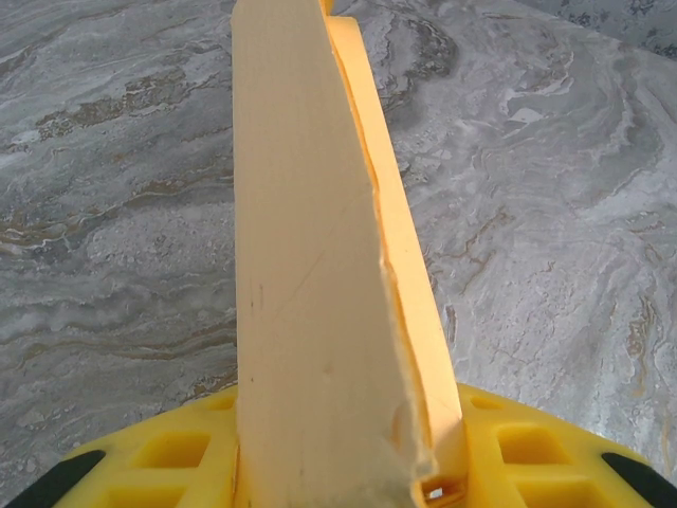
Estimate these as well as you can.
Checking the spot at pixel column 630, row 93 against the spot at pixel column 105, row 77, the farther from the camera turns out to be the spot at pixel column 630, row 93.
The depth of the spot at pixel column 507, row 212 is 30.9 centimetres.
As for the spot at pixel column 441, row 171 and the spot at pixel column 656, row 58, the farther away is the spot at pixel column 656, row 58.
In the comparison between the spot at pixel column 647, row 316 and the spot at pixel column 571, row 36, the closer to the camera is the spot at pixel column 647, row 316.
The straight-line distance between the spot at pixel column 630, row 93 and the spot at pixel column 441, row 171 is 26.9 centimetres.
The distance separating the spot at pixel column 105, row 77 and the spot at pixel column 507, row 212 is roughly 33.5 centimetres.
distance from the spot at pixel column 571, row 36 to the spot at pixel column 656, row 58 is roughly 10.1 centimetres
